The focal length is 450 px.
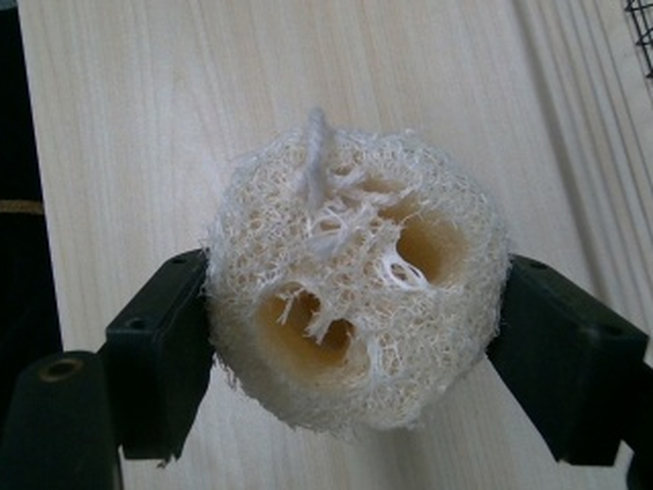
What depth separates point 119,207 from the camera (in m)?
0.182

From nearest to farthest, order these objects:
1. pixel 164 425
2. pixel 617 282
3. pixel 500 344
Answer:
pixel 164 425 < pixel 500 344 < pixel 617 282

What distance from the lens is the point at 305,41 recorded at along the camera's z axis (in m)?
0.183

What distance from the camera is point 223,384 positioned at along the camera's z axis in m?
0.171

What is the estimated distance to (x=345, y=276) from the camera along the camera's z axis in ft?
0.243

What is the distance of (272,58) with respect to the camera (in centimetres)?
18.3

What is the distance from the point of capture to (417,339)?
7.5 cm

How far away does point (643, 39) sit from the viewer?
0.169 meters

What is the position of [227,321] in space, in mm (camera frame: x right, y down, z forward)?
(-18, 14, 80)

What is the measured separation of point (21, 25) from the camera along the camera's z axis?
0.196m

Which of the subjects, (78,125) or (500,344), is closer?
(500,344)

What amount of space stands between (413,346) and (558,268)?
4.43 inches

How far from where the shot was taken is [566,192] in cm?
16.6

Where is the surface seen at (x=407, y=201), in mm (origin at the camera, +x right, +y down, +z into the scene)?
(14, -8, 77)

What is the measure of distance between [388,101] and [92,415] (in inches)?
6.09

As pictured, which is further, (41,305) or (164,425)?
(41,305)

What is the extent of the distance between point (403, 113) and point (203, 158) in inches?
3.25

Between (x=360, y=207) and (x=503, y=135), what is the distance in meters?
0.119

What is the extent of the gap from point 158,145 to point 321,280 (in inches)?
5.45

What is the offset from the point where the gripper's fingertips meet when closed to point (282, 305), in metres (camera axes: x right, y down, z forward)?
(-0.012, 0.004, -0.035)

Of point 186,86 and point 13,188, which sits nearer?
point 186,86

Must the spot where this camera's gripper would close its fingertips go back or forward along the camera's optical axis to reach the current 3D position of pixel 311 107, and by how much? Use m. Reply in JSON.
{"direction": "forward", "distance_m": 0.067}

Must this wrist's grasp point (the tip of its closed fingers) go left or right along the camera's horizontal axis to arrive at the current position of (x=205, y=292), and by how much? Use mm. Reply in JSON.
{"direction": "left", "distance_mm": 27}

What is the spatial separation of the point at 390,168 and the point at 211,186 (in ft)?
0.387

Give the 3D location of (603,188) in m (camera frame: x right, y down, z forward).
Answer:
(0.100, -0.020, 0.165)

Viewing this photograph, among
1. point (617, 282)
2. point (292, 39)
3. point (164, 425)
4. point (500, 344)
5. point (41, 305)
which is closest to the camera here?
point (164, 425)

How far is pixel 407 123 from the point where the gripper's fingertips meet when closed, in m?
0.087
